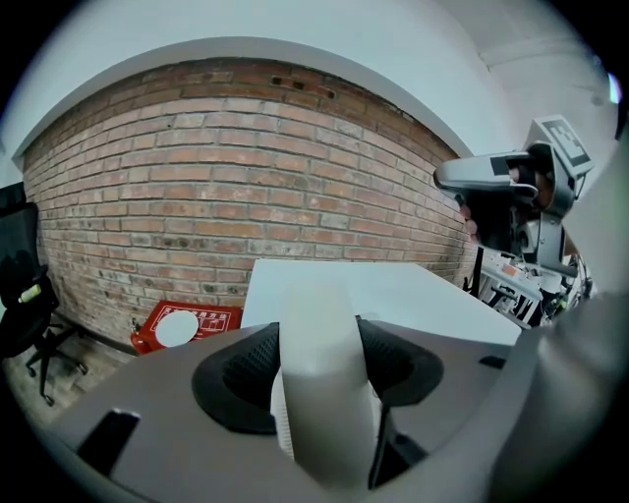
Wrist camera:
**Question:** Estimate the distance between the camera and the handset at <321, 378>. In cm, please. Leave out the unit.
**Answer:** 6.7

**Question:** What's the camera's distance to the point at <345, 358>? In cm, please. Leave out the unit.
**Answer:** 7.2

**Question:** Estimate the camera's range to the point at <220, 199>. In cm, please. Leave out the unit.
**Answer:** 40.7

**Question:** Could you figure out which of the point at <255, 251> and the point at <410, 191> is farther away?
**Answer:** point at <410, 191>

**Question:** What depth does the camera see the point at <371, 157> at? In cm, please. Leave out the unit.
**Answer:** 49.6

**Question:** Give me the depth of the point at <314, 247>. In cm, please. Leave out the unit.
**Answer:** 55.2

